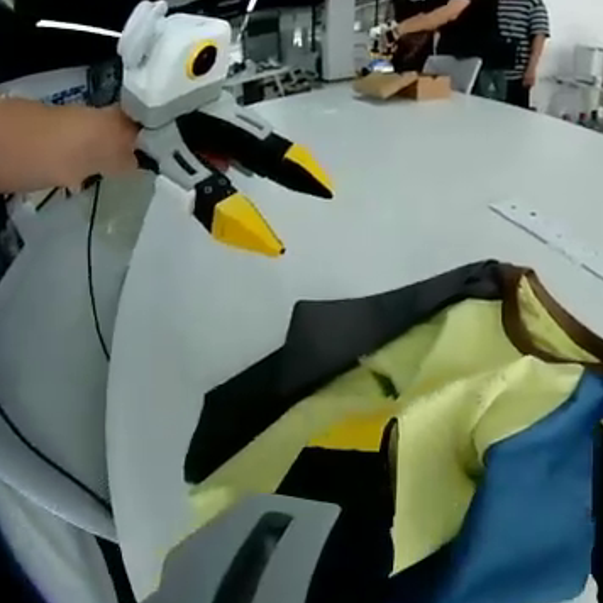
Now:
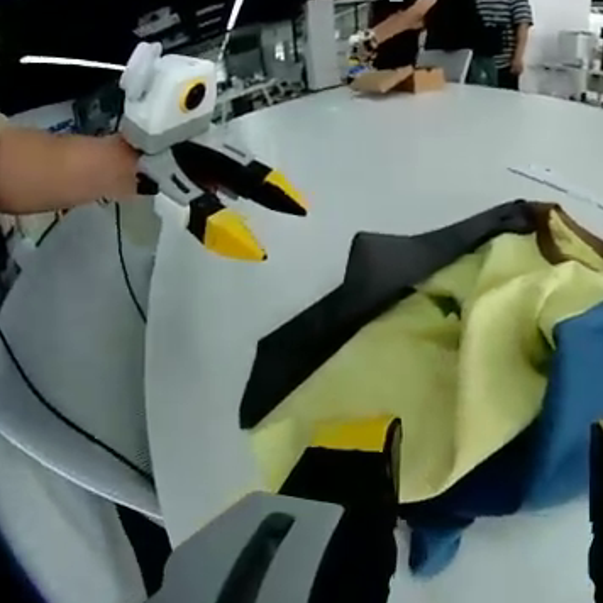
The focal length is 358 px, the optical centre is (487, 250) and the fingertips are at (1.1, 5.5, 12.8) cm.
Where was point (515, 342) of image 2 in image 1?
[448, 451]
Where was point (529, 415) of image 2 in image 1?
[445, 537]
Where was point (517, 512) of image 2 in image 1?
out of view
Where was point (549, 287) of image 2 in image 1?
[493, 392]
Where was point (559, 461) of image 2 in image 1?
[471, 584]
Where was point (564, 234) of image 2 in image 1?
[533, 307]
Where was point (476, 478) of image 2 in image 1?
[390, 588]
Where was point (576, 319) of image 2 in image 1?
[515, 437]
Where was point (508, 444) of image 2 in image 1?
[421, 562]
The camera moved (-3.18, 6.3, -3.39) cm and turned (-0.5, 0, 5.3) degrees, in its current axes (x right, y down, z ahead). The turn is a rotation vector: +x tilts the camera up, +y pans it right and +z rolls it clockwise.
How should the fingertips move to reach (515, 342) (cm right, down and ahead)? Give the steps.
Match in image 1: (448, 451)
Lens distortion: too large to triangulate
Depth: about 23.4 cm
Right of the camera: about 1.9 cm
Down from the camera: about 6.2 cm
From the fingertips = (right, down, depth) - fingertips = (1.9, 6.2, 23.4) - (1.1, 5.5, 12.8) = (0.8, 0.7, 10.6) cm
If I closed now, would that point be between the fingertips? no
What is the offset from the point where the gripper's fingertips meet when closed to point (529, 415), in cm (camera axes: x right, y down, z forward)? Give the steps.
Match in image 1: (445, 537)
Lens distortion: too large to triangulate
Depth: about 18.8 cm
Right of the camera: about 2.4 cm
Down from the camera: about 9.4 cm
From the fingertips = (right, down, depth) - fingertips = (2.4, 9.4, 18.8) - (1.1, 5.5, 12.8) = (1.3, 3.9, 6.0) cm
If I closed now, would that point be between the fingertips? no
